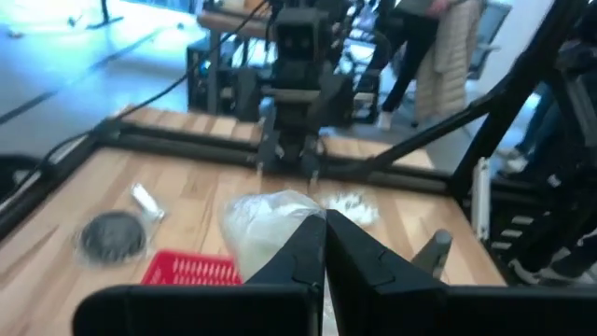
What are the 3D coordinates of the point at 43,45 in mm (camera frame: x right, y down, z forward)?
(-2641, -1289, 3070)

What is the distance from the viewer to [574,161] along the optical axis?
62.5cm

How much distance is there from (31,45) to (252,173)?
3787mm

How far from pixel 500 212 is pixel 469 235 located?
0.16m

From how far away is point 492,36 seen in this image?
296.5 centimetres

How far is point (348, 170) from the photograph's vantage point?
0.61 m

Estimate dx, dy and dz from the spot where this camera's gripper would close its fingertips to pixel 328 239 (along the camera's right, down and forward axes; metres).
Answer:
(-0.002, 0.001, -0.022)

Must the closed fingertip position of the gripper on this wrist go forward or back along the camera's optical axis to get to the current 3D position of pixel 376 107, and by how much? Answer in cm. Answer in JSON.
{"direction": "forward", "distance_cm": 21.6}

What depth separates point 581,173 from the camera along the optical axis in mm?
617

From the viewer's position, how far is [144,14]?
4590 mm

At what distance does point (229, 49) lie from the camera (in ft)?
7.58

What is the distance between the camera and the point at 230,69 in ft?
1.10

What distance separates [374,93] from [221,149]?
38.5 cm

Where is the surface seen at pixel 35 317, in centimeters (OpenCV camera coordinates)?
(-28.6, 15.9, 32.3)

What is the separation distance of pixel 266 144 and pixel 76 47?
3.70m

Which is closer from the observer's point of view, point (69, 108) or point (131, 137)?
point (131, 137)

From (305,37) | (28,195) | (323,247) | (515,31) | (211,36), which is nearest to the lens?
(323,247)

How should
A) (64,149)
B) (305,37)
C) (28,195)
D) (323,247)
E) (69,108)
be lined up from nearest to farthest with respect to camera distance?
(323,247) < (305,37) < (28,195) < (64,149) < (69,108)

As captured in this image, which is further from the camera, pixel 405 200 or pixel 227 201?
pixel 405 200

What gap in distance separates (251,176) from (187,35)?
433.8 cm

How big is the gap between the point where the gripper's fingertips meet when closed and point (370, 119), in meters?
0.25

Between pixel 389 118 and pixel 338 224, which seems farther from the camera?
pixel 389 118

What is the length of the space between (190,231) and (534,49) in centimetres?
59.8

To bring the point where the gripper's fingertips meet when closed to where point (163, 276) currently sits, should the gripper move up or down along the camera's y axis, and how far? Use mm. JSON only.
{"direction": "down", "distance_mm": 105}

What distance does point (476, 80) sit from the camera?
3.37 meters

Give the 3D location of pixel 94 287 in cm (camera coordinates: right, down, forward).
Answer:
(-24.7, 14.1, 35.9)

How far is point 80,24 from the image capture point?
3597 millimetres
